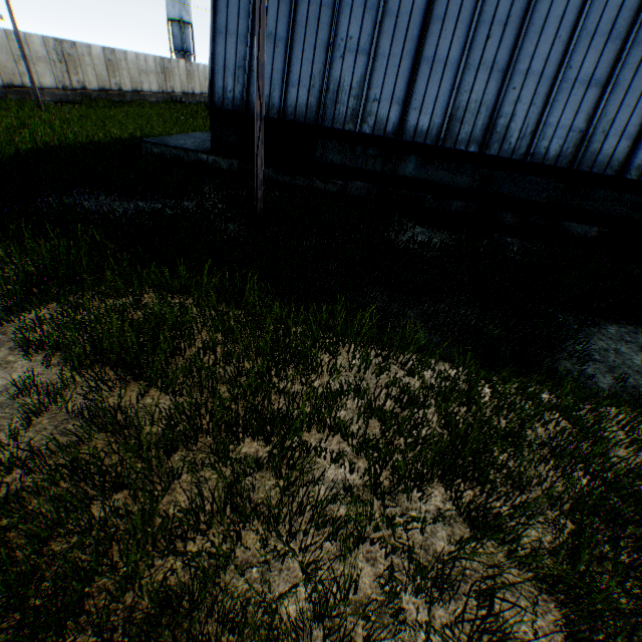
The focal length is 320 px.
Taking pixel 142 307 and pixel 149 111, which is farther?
pixel 149 111

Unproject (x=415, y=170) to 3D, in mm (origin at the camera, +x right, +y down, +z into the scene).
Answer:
(3445, -5486, 11664)

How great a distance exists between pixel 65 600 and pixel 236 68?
573 inches

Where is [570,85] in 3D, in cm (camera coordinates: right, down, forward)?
(765, -722, 985)

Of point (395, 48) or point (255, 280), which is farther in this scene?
point (395, 48)

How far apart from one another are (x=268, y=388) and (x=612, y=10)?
1407cm

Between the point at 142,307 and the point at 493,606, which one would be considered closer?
the point at 493,606

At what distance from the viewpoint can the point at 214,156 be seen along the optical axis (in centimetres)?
1282

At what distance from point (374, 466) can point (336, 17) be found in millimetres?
13492

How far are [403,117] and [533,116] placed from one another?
406 centimetres

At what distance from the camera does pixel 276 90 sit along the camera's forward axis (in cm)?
1157

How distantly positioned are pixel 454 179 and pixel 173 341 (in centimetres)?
1121

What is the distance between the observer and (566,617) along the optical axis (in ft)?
8.69

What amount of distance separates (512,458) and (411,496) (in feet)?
4.33

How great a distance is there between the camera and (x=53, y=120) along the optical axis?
49.0 feet

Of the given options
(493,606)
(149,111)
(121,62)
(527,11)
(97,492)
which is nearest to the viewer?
(493,606)

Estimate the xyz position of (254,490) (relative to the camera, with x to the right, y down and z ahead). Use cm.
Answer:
(-65, 165, 314)

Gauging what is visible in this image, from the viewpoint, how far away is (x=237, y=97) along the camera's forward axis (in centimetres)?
1192

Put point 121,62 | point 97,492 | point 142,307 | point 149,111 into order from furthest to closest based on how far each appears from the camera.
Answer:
point 121,62 → point 149,111 → point 142,307 → point 97,492

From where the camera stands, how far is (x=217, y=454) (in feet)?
10.7

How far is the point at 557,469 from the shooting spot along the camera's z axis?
3.77 meters

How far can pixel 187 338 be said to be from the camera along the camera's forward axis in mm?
4566

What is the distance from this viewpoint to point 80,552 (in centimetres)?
265
